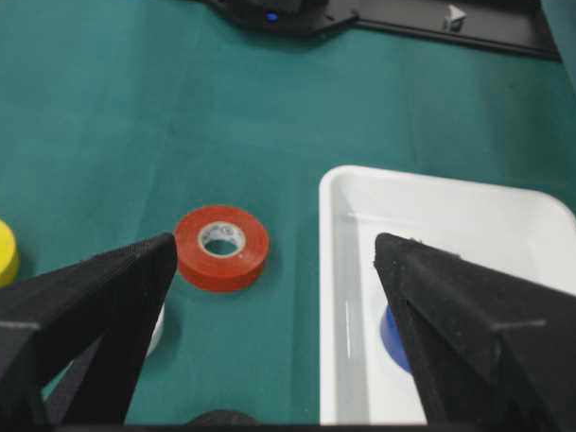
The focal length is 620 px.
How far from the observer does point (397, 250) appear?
135 millimetres

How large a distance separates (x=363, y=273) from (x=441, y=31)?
0.409m

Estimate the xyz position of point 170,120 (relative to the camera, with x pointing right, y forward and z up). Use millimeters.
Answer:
(-111, 580, 90)

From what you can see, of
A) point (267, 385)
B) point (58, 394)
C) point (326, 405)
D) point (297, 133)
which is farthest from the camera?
point (297, 133)

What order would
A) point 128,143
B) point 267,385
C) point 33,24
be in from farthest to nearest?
point 33,24 > point 128,143 > point 267,385

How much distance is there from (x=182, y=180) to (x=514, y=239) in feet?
0.972

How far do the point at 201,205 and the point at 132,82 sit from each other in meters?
0.179

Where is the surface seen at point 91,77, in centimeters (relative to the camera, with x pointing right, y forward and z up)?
(-19.4, 60.6, 13.7)

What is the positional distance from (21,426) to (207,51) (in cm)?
62.4

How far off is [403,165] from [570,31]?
331 millimetres

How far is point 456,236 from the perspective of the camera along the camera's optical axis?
533 mm

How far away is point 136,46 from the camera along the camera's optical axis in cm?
65.5

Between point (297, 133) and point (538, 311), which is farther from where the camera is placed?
point (297, 133)

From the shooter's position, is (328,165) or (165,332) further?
(328,165)

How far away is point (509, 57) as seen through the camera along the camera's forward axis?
766 mm

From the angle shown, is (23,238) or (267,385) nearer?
(267,385)

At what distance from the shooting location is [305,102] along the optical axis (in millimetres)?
632

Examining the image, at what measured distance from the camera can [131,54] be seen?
64.4 centimetres

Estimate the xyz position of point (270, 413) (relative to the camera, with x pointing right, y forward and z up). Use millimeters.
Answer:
(-11, 396, -128)

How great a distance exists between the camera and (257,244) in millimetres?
468

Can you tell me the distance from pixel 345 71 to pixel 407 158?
14.6cm

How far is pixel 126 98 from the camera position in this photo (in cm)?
59.2

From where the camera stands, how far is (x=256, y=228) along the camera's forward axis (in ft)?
1.573
